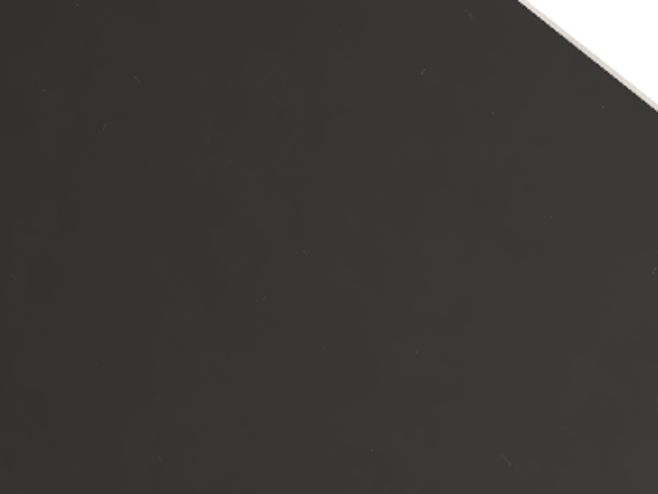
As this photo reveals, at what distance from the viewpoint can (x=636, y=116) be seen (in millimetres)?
1049

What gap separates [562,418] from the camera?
1.092 metres

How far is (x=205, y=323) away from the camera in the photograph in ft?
4.306

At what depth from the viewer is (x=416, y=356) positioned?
46.17 inches

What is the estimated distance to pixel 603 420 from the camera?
3.515 ft

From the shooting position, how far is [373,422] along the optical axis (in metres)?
1.200

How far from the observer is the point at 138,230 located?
4.473 ft
